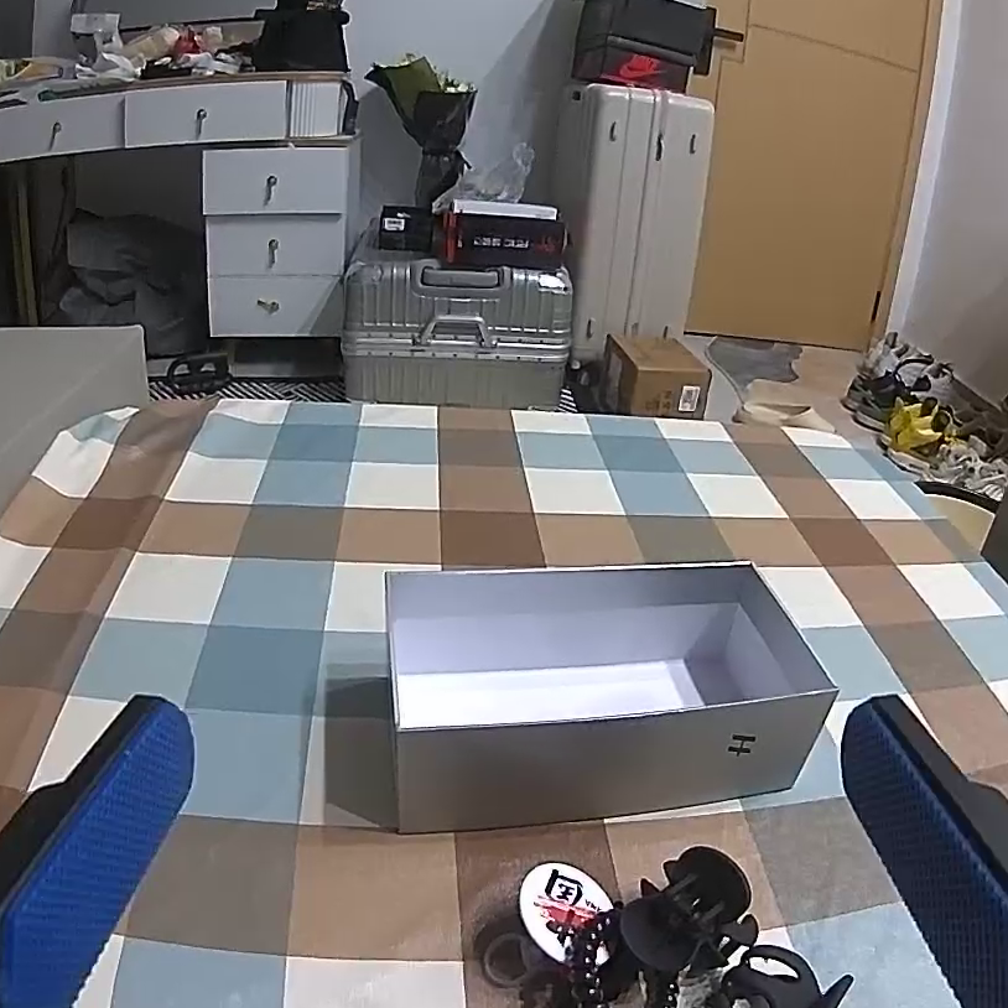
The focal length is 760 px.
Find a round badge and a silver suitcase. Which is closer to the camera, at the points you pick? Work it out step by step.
Round badge: pixel (560, 898), depth ≈ 23.9 cm
Silver suitcase: pixel (429, 333), depth ≈ 153.4 cm
Comparison: 23.9 < 153.4
Closer to the camera: round badge
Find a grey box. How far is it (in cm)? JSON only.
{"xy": [546, 696], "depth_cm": 36.4}
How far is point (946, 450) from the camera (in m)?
1.453
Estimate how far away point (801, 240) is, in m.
2.234
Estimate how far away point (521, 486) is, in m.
0.549
